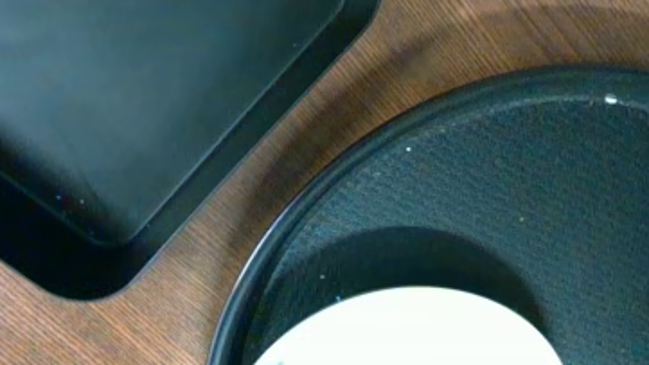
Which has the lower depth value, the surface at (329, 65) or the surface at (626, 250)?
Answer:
the surface at (329, 65)
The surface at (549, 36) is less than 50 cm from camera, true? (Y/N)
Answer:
Y
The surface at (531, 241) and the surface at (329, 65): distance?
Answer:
14.0 cm
